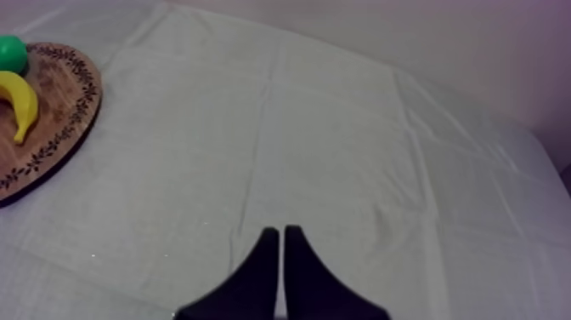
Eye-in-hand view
Estimate how far the wooden board at pixel (60, 111) lies from pixel (29, 194) in the physical scene. [millimetres] Return JSON.
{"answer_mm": 123}
Checking: how far is pixel (395, 154) from my camera right now? [millimetres] Return JSON.
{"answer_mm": 430}
Tell me which of pixel (313, 109) and pixel (526, 87) is more distant from the lens. Return JSON.
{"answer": "pixel (526, 87)"}
